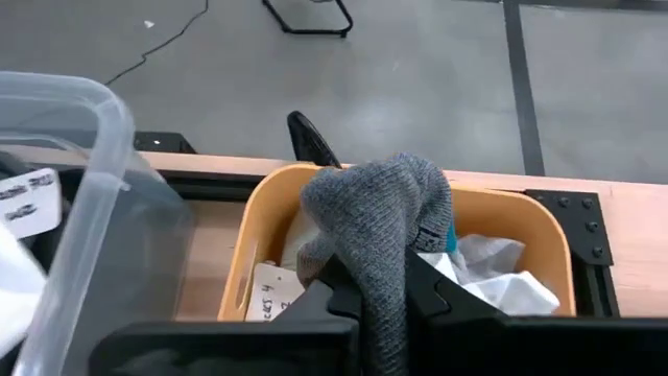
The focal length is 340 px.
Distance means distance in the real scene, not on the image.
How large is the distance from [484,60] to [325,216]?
157.6 cm

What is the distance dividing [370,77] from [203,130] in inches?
27.18

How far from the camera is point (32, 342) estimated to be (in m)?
0.126

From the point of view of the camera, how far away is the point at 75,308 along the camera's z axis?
5.31 inches

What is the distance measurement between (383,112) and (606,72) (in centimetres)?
97.8

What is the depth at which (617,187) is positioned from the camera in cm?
30.9

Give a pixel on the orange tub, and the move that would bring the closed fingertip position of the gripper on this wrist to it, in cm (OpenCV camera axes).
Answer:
(251, 230), offset (-6.9, 0.8, 11.0)

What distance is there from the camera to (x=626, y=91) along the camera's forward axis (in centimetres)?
137.9

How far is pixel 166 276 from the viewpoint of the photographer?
25.7 cm

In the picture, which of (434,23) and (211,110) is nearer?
(211,110)

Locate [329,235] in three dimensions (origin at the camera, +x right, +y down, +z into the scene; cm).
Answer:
(-0.3, 1.2, 8.7)

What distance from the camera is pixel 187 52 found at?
140.8cm

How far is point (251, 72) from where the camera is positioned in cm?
138.0

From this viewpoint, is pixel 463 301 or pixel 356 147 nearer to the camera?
pixel 463 301

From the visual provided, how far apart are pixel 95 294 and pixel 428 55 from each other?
148.6cm

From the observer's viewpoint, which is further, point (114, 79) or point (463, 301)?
point (114, 79)

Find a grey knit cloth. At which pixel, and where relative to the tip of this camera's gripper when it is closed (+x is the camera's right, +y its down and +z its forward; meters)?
(378, 274), offset (-0.002, 0.000, -0.035)

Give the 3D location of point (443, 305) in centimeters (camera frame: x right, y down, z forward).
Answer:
(1.9, 2.1, 6.2)

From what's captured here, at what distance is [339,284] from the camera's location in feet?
0.232
